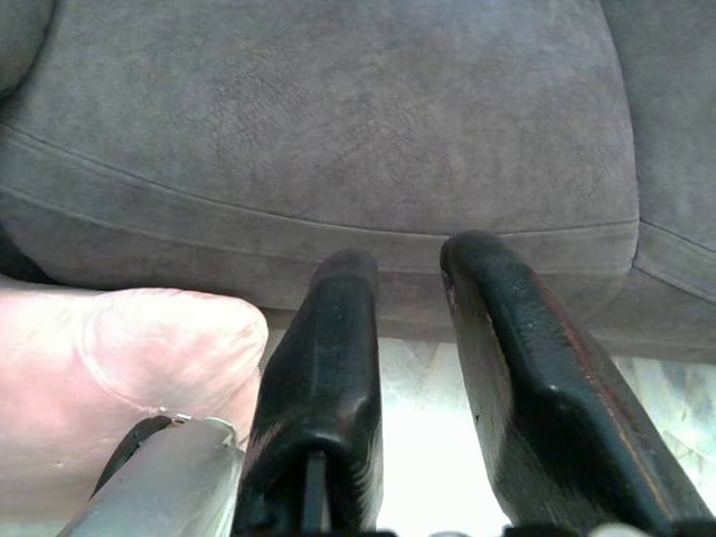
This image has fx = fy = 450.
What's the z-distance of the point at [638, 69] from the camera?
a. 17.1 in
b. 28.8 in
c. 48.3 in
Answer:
a
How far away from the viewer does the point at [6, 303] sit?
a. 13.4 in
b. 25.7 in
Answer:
a
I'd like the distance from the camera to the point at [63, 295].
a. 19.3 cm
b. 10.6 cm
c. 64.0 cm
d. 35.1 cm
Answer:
d
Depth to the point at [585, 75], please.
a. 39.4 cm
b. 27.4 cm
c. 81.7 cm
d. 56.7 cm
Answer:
a
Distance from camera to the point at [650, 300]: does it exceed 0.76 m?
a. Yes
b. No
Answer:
b
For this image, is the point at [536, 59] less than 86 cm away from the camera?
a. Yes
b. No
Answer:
a
